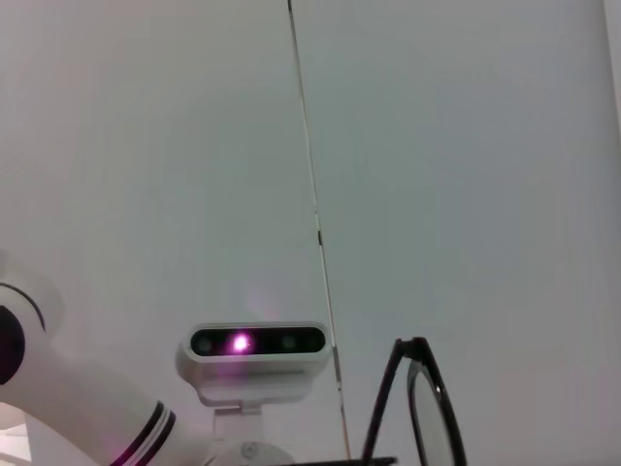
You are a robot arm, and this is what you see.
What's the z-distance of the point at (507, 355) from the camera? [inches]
31.5 inches.

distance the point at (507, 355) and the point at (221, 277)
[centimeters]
39.9 centimeters.

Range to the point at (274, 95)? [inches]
30.0 inches.

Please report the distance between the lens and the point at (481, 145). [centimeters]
78.6 centimeters.

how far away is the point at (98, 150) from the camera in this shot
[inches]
29.4 inches.

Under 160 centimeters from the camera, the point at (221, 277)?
Yep.

